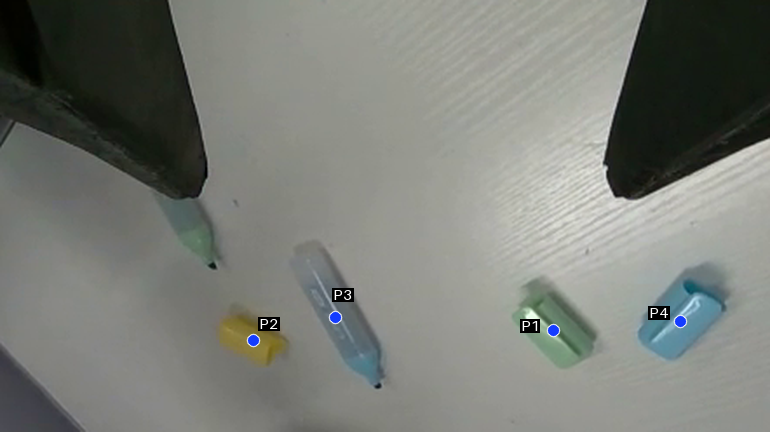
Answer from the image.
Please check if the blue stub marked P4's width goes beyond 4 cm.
nope
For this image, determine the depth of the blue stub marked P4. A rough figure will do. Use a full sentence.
The depth of the blue stub marked P4 is 32 cm.
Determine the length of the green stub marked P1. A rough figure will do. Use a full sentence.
Physically, the green stub marked P1 is about 4 cm in length.
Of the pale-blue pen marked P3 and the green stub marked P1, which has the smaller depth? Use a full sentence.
Of the pale-blue pen marked P3 and the green stub marked P1, the lower depth value goes to the green stub.
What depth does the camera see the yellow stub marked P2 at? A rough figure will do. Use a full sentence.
The camera is separated from the yellow stub marked P2 by 45 cm.
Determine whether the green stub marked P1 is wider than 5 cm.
nope
